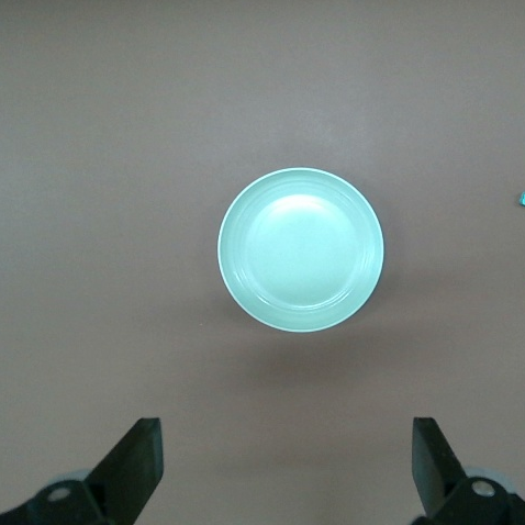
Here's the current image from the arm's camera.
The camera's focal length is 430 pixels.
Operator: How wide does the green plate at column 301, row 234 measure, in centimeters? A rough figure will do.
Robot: 19
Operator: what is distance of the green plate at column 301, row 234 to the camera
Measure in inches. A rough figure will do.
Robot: 21
